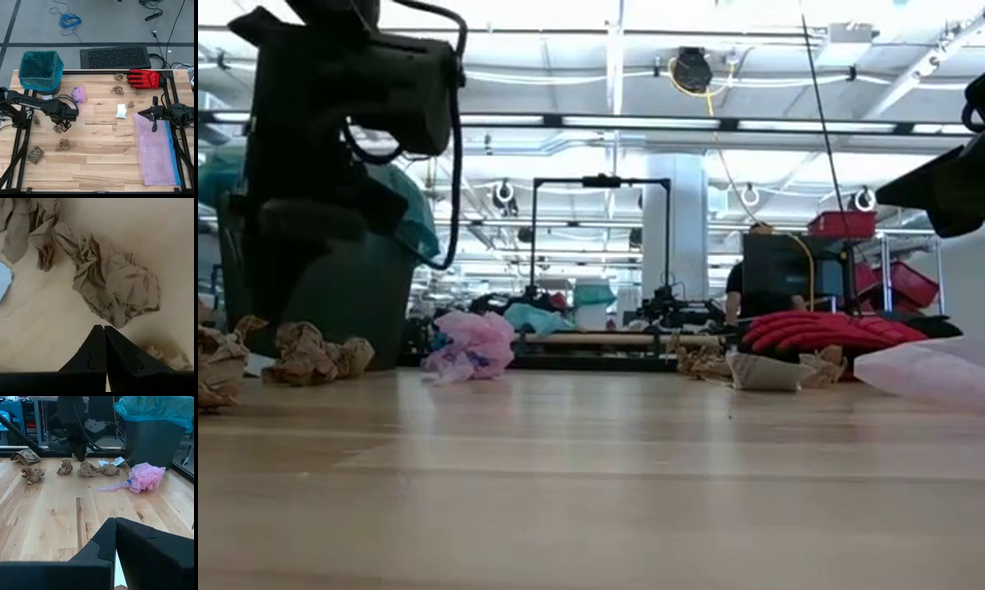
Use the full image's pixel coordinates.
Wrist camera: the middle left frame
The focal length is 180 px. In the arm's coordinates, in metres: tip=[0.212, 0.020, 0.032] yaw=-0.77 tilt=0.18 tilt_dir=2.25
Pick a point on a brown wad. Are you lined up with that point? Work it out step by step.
Brown wad: at (113, 288)
Going straight down, the gripper lands at: (110, 309)
Gap right in the picture ≈ 0.003 m
Gap up in the picture ≈ 0.028 m
Picture right, in the arm's axes = (cos(yaw), sin(yaw)) = (cos(-0.77), sin(-0.77)) = (0.718, -0.696)
Picture up, in the arm's axes = (-sin(yaw), cos(yaw)) = (0.696, 0.718)
Move = gap right × picture right + gap up × picture up = 0.003 × (0.718, -0.696) + 0.028 × (0.696, 0.718) = (0.022, 0.018) m
Goal = tip + move = (0.212, 0.020) + (0.022, 0.018) = (0.234, 0.038) m
Distance to move = √(0.022² + 0.018²) = 0.028 m
Lined up (within 0.02 m)? 0.028 ≥ 0.02, so no
